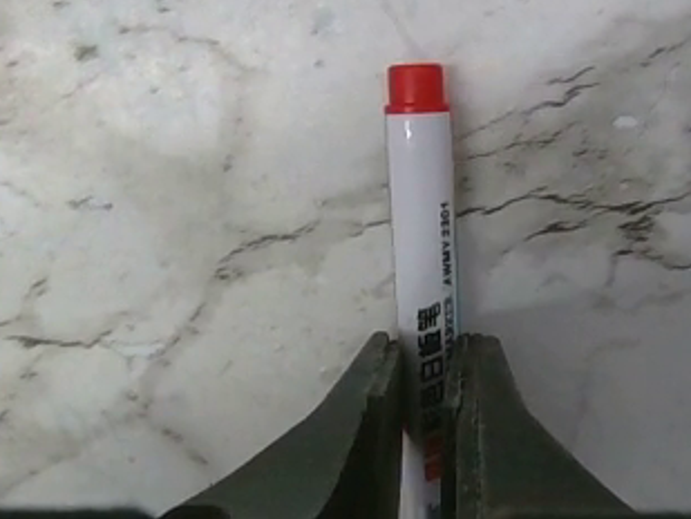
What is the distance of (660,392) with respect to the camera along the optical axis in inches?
5.81

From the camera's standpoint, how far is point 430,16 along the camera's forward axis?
14.1 centimetres

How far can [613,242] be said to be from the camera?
14.4 centimetres

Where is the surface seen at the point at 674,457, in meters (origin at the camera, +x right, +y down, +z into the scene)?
(0.058, 0.035, 0.150)

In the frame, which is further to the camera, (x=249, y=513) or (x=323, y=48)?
(x=323, y=48)

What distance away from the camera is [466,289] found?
0.149 m

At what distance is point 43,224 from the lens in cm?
15.9

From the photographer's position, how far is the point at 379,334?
14.7 cm

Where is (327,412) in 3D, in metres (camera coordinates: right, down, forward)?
(-0.002, 0.018, 0.107)

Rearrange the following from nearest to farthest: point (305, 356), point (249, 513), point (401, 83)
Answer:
point (249, 513) → point (401, 83) → point (305, 356)

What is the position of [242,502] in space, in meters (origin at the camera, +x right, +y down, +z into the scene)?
(-0.009, 0.022, 0.081)

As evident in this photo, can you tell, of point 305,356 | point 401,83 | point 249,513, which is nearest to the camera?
point 249,513

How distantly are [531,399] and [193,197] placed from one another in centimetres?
6.8

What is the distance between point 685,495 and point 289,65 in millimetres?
102

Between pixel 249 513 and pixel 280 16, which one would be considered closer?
pixel 249 513

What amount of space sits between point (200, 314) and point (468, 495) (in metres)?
0.084

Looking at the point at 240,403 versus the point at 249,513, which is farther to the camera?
the point at 240,403

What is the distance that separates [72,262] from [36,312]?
11mm

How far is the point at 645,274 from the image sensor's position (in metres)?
0.144

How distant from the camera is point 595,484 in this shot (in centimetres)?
8.0

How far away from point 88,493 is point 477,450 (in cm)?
9.9

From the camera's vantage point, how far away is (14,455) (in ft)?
0.555

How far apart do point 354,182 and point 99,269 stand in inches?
1.86
